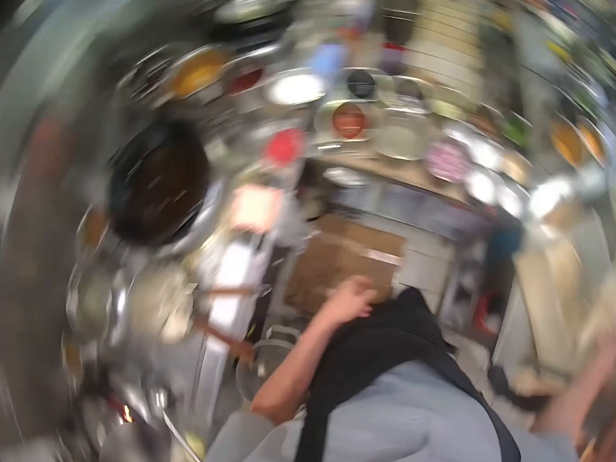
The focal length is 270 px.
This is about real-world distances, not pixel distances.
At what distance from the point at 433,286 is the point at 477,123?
87.7cm

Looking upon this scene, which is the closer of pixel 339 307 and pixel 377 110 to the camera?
pixel 339 307

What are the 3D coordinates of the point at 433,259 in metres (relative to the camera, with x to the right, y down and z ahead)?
(0.651, 0.148, 1.309)

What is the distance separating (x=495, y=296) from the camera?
0.817 meters

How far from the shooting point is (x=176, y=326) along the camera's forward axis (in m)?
0.727

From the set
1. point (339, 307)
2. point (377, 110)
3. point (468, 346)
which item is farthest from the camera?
point (468, 346)

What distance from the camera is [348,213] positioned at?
1.500 m

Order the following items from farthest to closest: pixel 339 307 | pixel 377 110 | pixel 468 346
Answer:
1. pixel 468 346
2. pixel 377 110
3. pixel 339 307

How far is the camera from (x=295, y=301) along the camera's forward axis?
145.9 cm

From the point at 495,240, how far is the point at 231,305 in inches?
38.85

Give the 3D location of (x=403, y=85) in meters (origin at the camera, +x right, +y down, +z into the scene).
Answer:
(0.304, -0.482, 0.764)

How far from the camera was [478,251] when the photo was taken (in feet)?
3.407

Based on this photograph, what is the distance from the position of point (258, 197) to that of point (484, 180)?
2.277 ft

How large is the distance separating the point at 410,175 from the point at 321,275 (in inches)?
32.25

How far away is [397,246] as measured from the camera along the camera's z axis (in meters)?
1.467

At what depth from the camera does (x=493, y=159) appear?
0.692m

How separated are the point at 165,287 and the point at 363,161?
2.430ft

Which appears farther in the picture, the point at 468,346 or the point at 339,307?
the point at 468,346

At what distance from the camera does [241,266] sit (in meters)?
0.779

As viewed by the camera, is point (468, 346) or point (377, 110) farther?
point (468, 346)

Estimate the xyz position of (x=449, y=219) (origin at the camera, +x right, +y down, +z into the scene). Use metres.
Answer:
(0.656, -0.057, 1.150)

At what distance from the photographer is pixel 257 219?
0.804 m

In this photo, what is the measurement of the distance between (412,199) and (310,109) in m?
0.686
